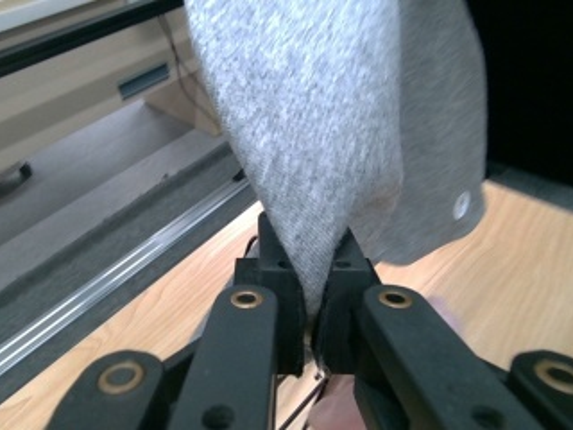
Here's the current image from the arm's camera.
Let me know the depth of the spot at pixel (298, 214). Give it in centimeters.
It's 8.5 cm away.

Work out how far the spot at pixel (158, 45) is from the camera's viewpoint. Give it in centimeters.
Close to 131.5 cm.

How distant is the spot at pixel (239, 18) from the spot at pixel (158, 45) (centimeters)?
142.3 cm

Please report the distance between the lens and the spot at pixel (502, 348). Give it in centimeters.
Looks like 39.4 cm.

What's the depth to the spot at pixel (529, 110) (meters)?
Estimated at 1.235 m.

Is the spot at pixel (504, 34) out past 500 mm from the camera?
yes

